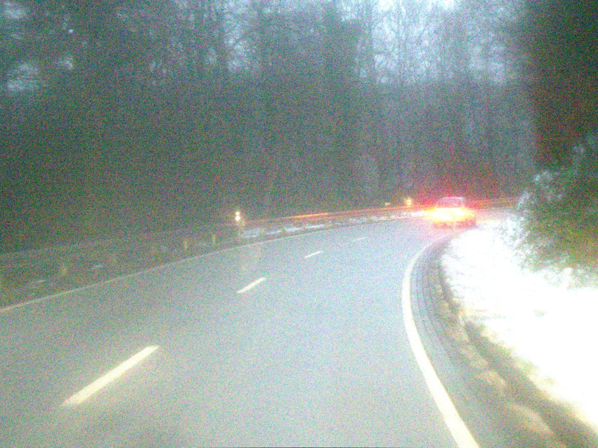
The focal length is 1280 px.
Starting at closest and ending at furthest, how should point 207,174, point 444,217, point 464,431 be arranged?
point 464,431
point 207,174
point 444,217

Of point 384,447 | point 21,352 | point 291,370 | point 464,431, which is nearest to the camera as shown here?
point 384,447

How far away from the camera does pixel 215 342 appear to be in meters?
14.7

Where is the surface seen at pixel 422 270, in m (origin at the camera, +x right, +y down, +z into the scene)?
(2.69, 1.00, 28.04)

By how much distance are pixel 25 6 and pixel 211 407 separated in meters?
25.2

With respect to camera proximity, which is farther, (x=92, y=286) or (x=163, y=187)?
(x=163, y=187)

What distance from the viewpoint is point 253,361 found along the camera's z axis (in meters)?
13.0

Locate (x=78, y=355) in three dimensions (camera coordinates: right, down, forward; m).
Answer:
(-2.30, 1.36, 13.33)

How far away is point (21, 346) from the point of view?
548 inches

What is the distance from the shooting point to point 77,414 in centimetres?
976

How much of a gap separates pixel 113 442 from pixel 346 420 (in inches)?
70.3

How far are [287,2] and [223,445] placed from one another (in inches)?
2031

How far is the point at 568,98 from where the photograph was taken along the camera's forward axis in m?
39.3

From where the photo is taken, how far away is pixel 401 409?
9882 millimetres

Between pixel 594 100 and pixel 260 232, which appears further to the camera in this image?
pixel 260 232

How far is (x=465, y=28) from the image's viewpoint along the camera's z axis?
3997 centimetres

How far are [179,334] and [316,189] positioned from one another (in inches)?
2217

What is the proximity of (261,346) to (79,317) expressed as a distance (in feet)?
14.7

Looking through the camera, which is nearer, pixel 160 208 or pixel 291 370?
pixel 291 370

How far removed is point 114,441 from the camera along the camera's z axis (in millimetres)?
8648

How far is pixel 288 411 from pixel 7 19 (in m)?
25.6

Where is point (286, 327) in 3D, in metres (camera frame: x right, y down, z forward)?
(-0.16, 1.30, 16.14)

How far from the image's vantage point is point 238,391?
1096 cm
